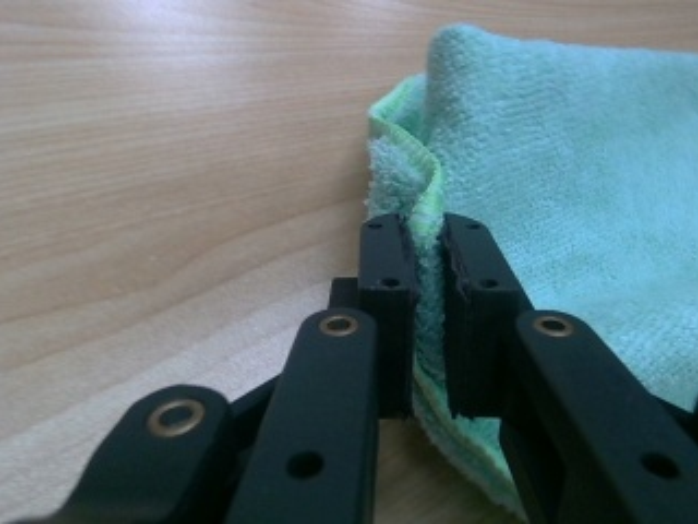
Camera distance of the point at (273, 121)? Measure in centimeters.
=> The point at (273, 121) sits about 16.3 cm away.
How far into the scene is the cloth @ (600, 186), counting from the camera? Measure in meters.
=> About 0.165 m.
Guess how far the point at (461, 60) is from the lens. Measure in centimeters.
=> It's 13.3 cm away.
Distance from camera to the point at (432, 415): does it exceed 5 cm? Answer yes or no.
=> yes
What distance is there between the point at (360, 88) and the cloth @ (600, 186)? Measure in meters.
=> 0.097 m
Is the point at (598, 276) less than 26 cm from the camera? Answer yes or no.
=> yes
